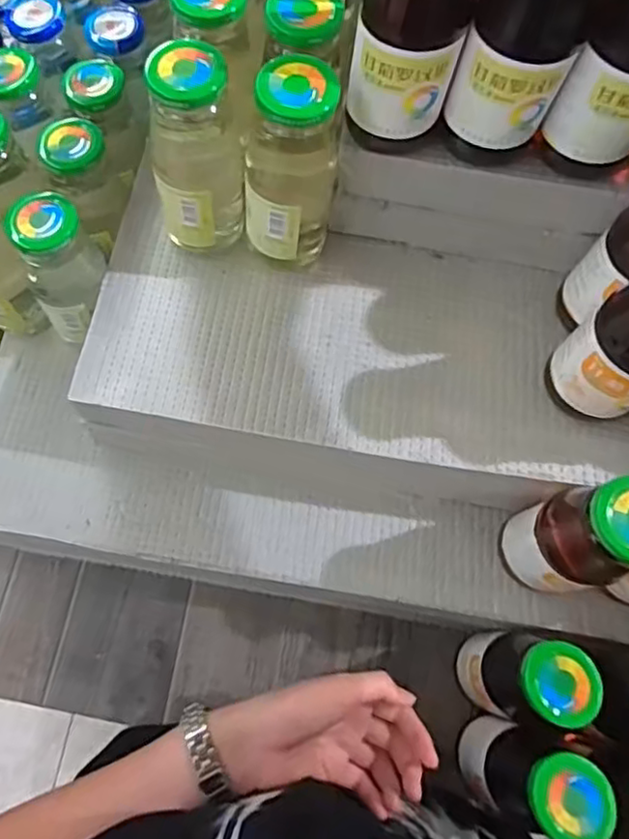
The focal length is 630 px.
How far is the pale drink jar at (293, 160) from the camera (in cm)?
43.3
